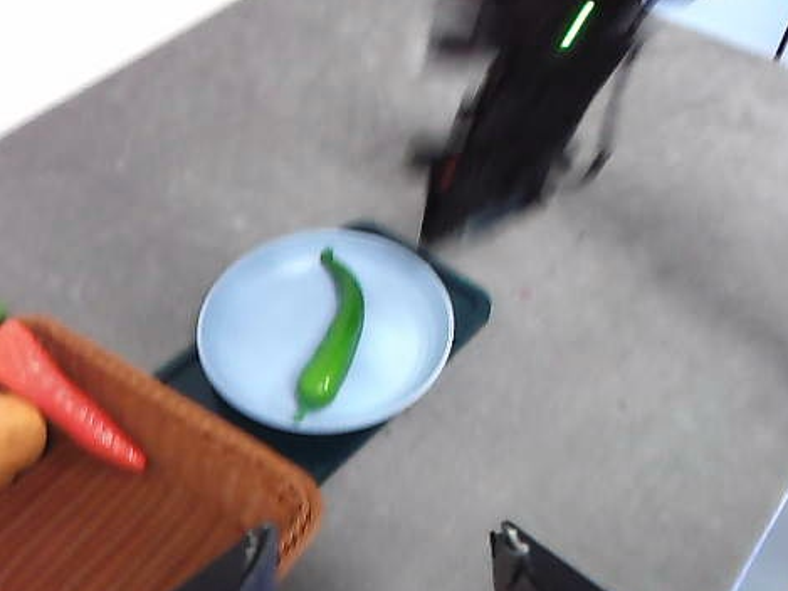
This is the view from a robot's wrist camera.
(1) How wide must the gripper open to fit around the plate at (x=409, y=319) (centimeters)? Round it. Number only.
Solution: 20
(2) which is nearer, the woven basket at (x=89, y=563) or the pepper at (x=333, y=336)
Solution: woven basket
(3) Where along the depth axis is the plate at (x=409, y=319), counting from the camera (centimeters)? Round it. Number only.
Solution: 62
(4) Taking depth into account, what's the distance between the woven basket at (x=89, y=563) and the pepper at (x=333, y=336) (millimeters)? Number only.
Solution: 235
